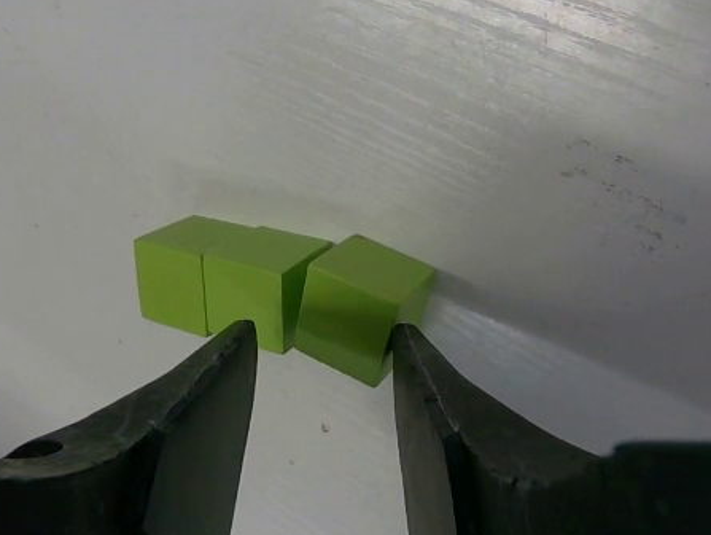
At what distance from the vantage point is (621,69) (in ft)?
0.410

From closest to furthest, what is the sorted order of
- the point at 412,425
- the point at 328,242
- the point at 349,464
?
1. the point at 412,425
2. the point at 328,242
3. the point at 349,464

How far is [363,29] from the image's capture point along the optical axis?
0.484 feet

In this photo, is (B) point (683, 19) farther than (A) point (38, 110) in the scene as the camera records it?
No

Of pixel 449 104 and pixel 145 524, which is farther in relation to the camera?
pixel 449 104

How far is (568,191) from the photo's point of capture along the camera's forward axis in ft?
0.453

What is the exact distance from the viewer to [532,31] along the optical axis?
0.428ft

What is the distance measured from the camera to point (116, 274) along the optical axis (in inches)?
8.69

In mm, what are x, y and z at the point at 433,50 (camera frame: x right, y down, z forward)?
(18, -49, 141)

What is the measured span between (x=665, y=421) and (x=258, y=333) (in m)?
0.100

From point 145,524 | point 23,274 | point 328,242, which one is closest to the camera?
point 145,524

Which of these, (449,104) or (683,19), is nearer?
(683,19)

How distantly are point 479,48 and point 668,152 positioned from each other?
0.045 m

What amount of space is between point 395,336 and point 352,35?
7.3 cm

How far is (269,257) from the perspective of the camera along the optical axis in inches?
6.37

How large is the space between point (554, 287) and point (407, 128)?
0.051 metres

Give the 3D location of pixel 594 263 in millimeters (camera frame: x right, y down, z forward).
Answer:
(54, -1, 141)

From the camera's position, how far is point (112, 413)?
0.091m

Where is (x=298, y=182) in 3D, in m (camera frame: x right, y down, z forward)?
(-0.016, -0.023, 0.171)

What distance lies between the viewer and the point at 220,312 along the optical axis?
0.548 ft

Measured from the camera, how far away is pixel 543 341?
0.153m

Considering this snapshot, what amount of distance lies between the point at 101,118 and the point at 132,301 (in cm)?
6.5

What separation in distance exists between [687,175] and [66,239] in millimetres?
202
